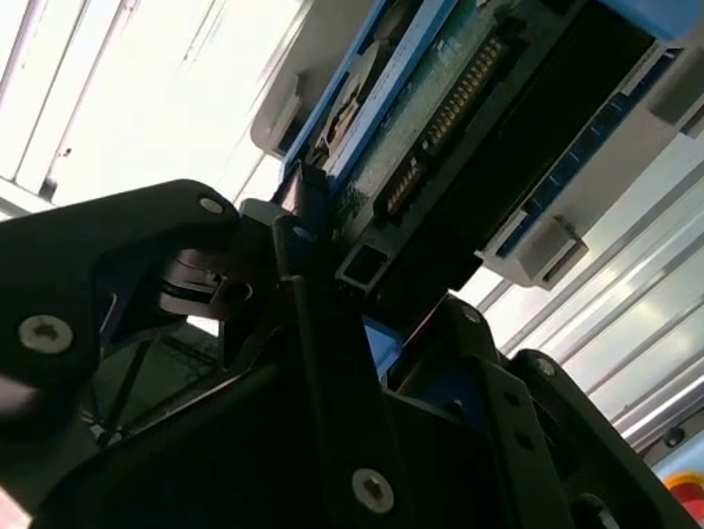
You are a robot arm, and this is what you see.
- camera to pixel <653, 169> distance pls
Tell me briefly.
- I'd say 333 millimeters.
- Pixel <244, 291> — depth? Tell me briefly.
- 111 millimeters or so.
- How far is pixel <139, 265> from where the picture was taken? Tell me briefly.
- It's roughly 91 millimeters from the lens.
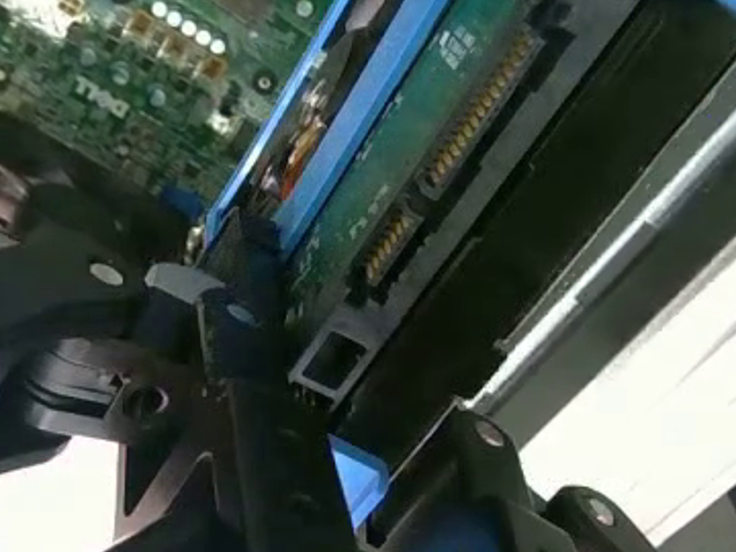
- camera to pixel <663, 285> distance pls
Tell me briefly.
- I'd say 271 millimeters.
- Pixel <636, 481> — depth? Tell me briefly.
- 553 millimeters or so.
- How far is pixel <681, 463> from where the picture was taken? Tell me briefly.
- It's roughly 549 millimeters from the lens.
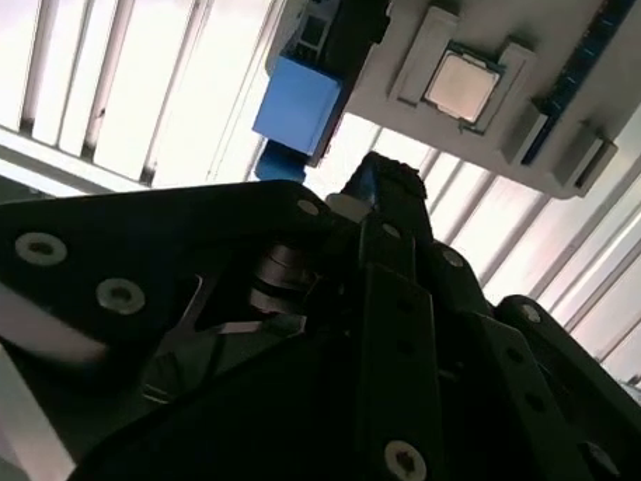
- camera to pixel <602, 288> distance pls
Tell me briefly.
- I'd say 389 millimeters.
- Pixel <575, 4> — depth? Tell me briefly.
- 285 millimeters or so.
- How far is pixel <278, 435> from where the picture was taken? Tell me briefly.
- It's roughly 70 millimeters from the lens.
